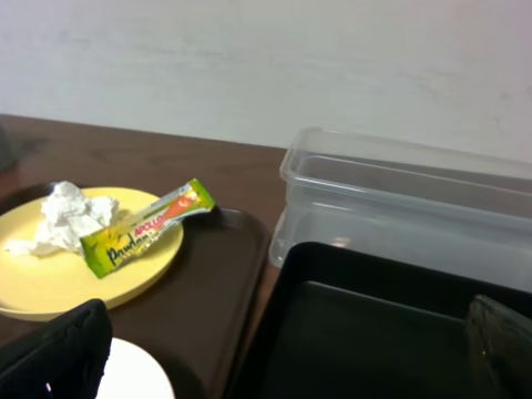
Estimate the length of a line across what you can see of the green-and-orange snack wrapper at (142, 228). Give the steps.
Real size ~ 13.1 cm
Opposite edges: (85, 261), (206, 192)
Size in pixels = sqrt((206 - 85)**2 + (261 - 192)**2) = 139 px
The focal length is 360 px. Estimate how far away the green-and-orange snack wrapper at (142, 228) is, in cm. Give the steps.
Depth = focal length * real size / size in pixels = 360 * 13.1 / 139 = 33.9 cm
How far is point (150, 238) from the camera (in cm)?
34.8
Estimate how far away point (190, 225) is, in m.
0.406
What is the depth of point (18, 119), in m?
0.632
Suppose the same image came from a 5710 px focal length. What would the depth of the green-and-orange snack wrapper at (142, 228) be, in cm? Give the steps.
Depth = focal length * real size / size in pixels = 5710 * 13.1 / 139 = 538.1 cm
